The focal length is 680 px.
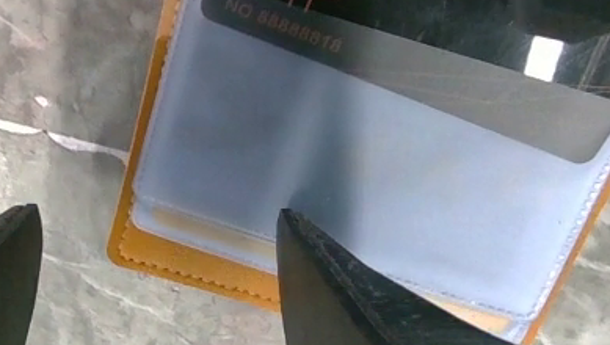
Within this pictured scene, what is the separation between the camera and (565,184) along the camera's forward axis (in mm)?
152

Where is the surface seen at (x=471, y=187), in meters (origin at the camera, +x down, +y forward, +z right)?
(0.003, 0.152, 0.034)

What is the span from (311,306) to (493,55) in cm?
6.3

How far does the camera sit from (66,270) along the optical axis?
0.173 metres

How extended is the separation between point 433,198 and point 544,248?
27 mm

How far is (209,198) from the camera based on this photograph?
15.3cm

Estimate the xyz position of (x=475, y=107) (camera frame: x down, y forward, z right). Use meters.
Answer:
(-0.013, 0.144, 0.034)

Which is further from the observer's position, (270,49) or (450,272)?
(450,272)

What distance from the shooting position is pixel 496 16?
0.448 feet

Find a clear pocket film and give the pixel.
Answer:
(369, 171)

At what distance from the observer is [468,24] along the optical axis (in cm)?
13.7

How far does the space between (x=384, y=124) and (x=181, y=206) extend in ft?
0.161

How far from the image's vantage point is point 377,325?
0.286 feet

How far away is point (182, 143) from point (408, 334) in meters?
0.079

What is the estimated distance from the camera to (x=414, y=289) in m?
0.161

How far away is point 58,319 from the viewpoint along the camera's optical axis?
0.178m

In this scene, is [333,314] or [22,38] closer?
[333,314]

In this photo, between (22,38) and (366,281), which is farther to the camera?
(22,38)
